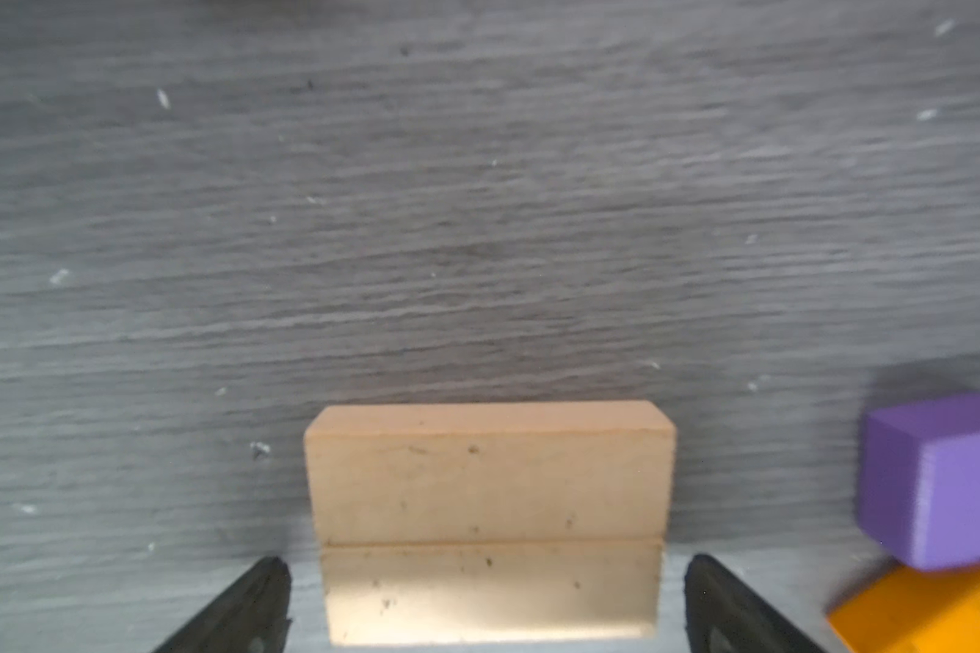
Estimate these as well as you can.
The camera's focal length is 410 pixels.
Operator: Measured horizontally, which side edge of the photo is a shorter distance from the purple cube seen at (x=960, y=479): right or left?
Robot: right
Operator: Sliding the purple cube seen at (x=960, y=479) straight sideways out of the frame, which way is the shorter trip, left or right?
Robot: right
